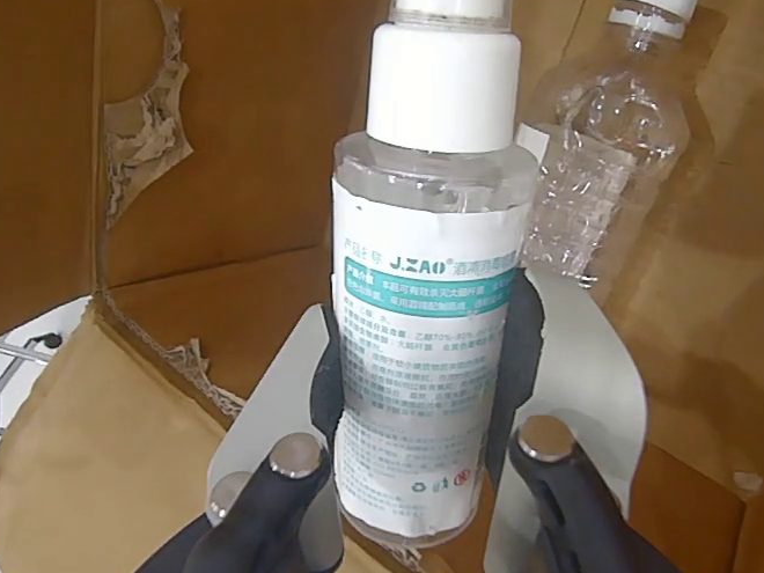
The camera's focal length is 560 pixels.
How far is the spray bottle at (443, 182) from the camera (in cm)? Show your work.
True size: about 3.7 cm
Opposite edges: (333, 164), (534, 198)
Size in pixels = sqrt((534 - 333)^2 + (198 - 164)^2) = 204 px
Depth = focal length * true size / size in pixels = 560 * 3.7 / 204 = 10.2 cm
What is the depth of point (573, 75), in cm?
21.9
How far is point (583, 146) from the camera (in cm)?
21.2
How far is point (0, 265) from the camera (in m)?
0.21
